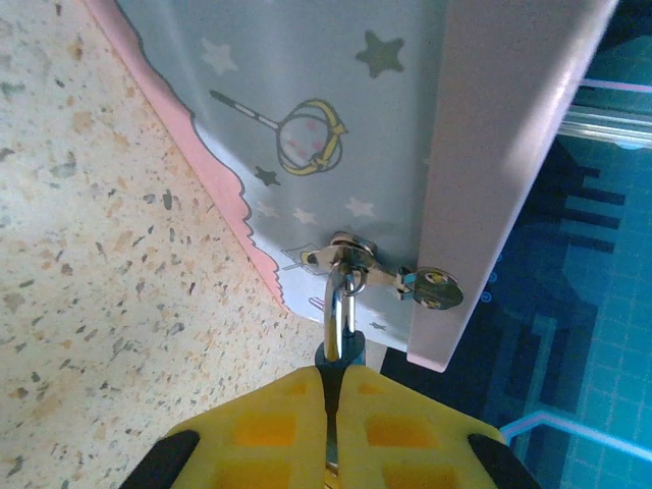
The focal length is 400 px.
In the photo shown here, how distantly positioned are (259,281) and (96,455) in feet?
0.246

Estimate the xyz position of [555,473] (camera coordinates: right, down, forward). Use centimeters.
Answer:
(34.9, 34.8, 59.6)

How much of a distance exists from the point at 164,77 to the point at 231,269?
7.1 centimetres

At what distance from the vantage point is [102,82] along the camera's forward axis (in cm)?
7.2

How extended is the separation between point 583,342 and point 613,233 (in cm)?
19.2

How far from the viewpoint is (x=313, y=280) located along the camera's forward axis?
126mm

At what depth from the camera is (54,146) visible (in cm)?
6.7

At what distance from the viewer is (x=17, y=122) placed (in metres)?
0.061

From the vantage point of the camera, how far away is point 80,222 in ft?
0.248

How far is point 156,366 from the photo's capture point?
0.108 metres

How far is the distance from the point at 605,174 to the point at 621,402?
0.376 metres

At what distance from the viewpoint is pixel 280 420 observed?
7.0 cm

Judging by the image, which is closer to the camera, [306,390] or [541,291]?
[306,390]

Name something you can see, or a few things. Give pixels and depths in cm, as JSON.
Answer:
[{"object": "padlock", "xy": [341, 359], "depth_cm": 8.9}]

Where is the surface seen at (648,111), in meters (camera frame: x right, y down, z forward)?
(0.537, -0.221, 0.654)

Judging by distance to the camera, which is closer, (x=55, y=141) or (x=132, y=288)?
(x=55, y=141)

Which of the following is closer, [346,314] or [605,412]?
[346,314]

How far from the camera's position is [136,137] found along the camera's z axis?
0.270 ft
